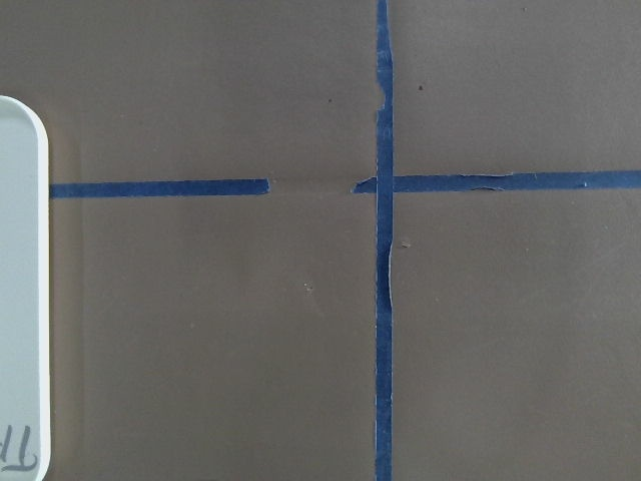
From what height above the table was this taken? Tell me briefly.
The camera is at 28 cm.
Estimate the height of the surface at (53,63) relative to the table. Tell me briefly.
Its height is 0 cm.
